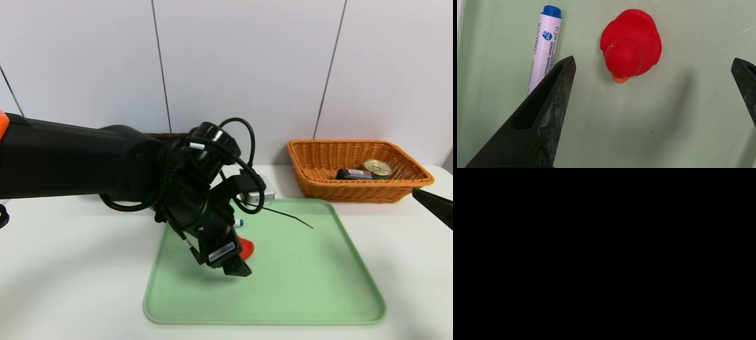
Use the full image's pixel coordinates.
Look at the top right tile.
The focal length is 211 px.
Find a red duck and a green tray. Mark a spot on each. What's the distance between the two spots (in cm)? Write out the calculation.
Red duck: pixel (630, 46), depth: about 13.9 cm
Green tray: pixel (690, 135), depth: about 18.0 cm
Gap across the image: about 8.7 cm
Depth gap = 18.0 - 13.9 = 4.1 cm
Distance = sqrt(gap across the image^2 + depth gap^2) = sqrt(8.7^2 + 4.1^2) = 9.6 cm
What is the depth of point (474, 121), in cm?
19.6
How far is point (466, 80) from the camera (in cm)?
18.8
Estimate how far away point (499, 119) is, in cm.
19.4
